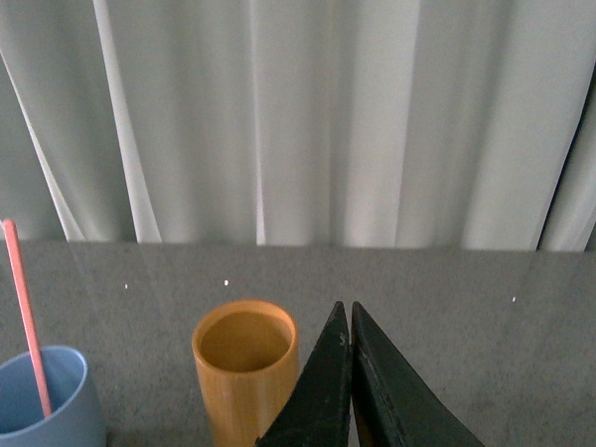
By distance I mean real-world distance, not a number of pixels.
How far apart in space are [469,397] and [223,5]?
20.93 inches

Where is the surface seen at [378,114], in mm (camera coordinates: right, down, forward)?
(108, -145, 527)

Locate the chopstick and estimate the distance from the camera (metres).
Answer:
(26, 319), 0.314 metres

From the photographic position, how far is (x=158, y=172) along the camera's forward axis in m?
0.59

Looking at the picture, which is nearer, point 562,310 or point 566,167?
point 562,310

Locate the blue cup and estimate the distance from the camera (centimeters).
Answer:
(36, 402), 33.6 centimeters

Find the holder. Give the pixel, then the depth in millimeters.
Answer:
[245,378], 274 millimeters

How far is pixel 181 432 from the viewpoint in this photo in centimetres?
37.4

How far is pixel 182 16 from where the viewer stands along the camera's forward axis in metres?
0.49

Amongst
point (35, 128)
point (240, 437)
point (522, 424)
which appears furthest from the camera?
point (35, 128)

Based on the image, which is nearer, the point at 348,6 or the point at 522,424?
the point at 522,424

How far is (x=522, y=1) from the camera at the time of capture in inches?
17.89

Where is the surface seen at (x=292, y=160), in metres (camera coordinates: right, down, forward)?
(-0.008, -0.090, 0.567)

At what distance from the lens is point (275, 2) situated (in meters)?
0.45

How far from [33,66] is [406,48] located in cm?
47.3

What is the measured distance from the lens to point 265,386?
28.1 centimetres

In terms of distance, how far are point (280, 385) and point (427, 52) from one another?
41.6cm

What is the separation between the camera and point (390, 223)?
61.2 centimetres

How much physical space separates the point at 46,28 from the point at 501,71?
0.58 m

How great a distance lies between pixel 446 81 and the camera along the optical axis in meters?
0.50
